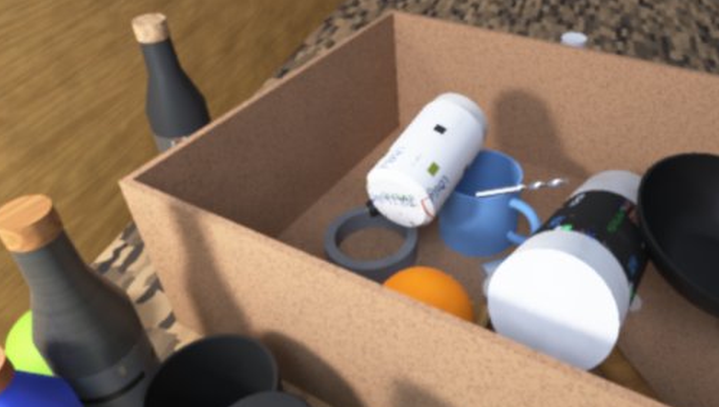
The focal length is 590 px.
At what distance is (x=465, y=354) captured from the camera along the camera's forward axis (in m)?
0.350

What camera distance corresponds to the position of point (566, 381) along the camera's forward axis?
0.310 m

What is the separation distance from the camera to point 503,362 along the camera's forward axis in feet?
1.094

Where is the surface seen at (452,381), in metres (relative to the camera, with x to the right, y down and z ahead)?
(0.061, 0.113, 0.375)

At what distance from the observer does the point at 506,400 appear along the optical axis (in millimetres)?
353

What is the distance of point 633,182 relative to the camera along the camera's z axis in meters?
0.515

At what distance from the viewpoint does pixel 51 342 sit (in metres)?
0.394

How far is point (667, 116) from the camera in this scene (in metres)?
0.584

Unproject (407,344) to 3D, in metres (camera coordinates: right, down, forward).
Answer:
(0.033, 0.090, 0.380)

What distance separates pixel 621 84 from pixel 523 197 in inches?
6.70

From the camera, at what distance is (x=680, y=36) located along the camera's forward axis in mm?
982
